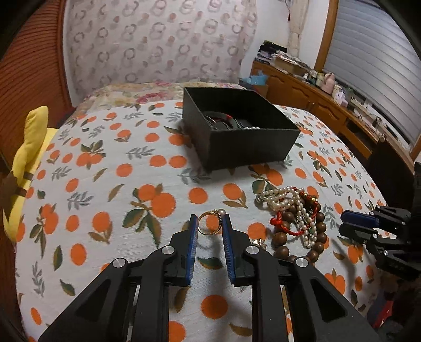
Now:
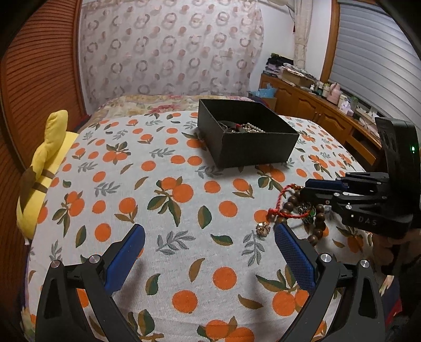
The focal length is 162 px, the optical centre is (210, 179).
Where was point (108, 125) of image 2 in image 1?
[85, 121]
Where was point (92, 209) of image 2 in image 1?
[66, 225]
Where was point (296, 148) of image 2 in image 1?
[294, 143]
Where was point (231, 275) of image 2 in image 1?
[221, 304]
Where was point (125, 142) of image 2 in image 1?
[100, 141]
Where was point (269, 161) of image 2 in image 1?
[265, 160]
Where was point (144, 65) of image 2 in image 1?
[132, 53]
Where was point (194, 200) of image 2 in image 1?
[176, 214]
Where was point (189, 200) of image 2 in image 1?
[170, 214]
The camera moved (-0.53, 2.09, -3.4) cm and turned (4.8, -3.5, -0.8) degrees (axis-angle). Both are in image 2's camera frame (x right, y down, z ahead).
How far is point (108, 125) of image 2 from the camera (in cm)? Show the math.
In image 1: (85, 121)
Lens distortion: too large to triangulate
Depth ~ 28.7 cm
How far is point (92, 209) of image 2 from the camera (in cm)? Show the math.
In image 1: (66, 225)
Lens distortion: too large to triangulate
Depth ~ 15.0 cm
